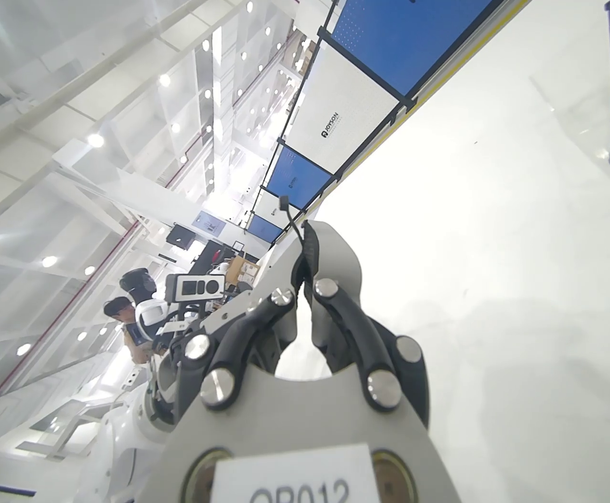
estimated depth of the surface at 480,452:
12.1 cm.
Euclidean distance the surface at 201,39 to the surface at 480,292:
828.7 cm.
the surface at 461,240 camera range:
19.3 cm.
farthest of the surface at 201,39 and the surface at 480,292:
The surface at 201,39.
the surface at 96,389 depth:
649.1 cm.
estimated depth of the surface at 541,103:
18.0 cm.
